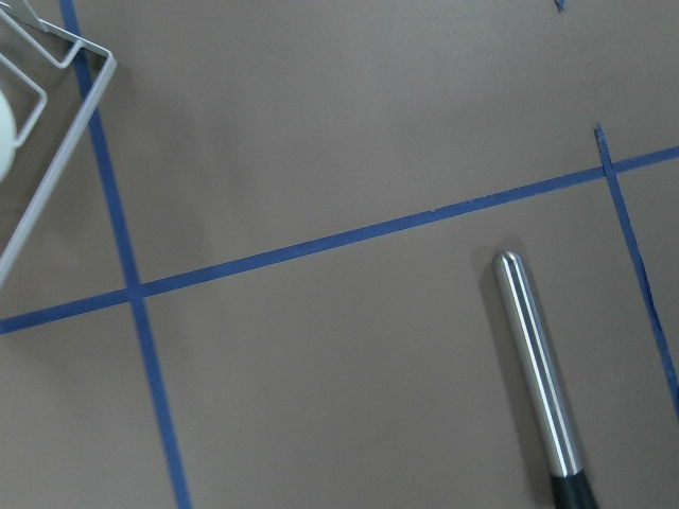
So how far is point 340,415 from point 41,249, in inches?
Roughly 9.8 inches.
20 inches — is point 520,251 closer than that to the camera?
Yep.
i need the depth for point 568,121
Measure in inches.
16.9 inches, roughly.
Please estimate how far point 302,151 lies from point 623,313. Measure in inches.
Looks like 12.0 inches.
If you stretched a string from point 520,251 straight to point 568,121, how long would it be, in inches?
Around 4.9 inches, point to point.
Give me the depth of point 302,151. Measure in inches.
Its depth is about 15.4 inches.
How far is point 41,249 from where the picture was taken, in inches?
Around 13.9 inches.
